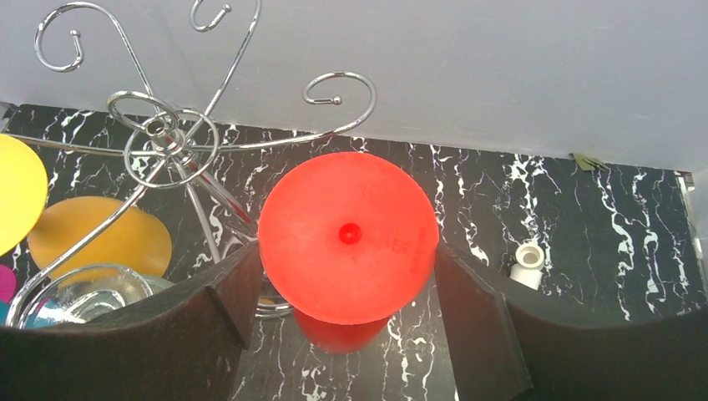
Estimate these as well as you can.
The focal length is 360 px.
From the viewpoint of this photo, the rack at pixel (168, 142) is 20.6 cm away.
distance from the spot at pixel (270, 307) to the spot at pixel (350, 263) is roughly 37.9 cm
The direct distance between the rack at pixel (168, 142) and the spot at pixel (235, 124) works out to 42.4 cm.
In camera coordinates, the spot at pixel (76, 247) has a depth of 18.6 cm.
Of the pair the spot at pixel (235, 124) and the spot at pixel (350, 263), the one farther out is the spot at pixel (235, 124).
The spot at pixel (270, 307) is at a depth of 49.0 cm.
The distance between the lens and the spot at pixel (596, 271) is 51.5 cm.
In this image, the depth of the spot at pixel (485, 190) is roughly 56.3 cm.
